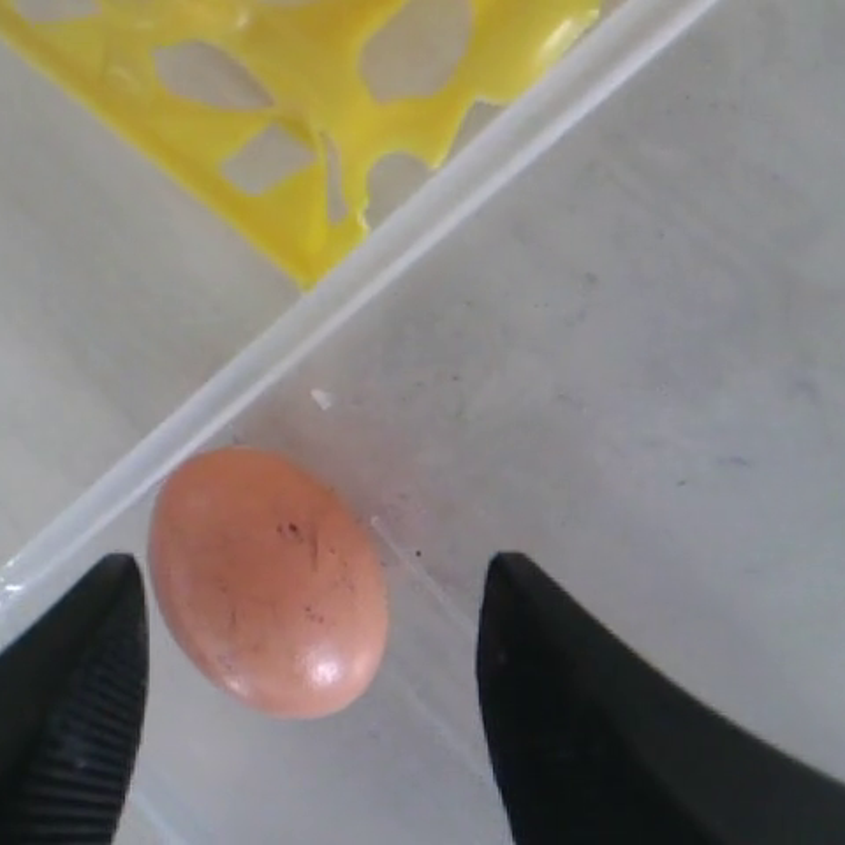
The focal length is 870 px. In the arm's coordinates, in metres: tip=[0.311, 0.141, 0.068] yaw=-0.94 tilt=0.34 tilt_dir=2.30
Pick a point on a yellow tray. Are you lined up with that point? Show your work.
Yellow tray: pixel (301, 106)
Spot straight below the gripper: (422, 410)
Gap right in the picture ≈ -0.029 m
Gap up in the picture ≈ 0.061 m
Picture right, in the arm's axes = (cos(yaw), sin(yaw)) = (cos(-0.94), sin(-0.94)) = (0.590, -0.808)
Picture up, in the arm's axes = (-sin(yaw), cos(yaw)) = (0.808, 0.590)
Move = gap right * picture right + gap up * picture up = -0.029 * (0.590, -0.808) + 0.061 * (0.808, 0.590) = (0.032, 0.059) m
Goal = tip + move = (0.311, 0.141) + (0.032, 0.059) = (0.343, 0.200) m
Distance to move = sqrt(0.032^2 + 0.059^2) = 0.067 m
Lined up (within 0.02 m)? 0.067 >= 0.02, so no
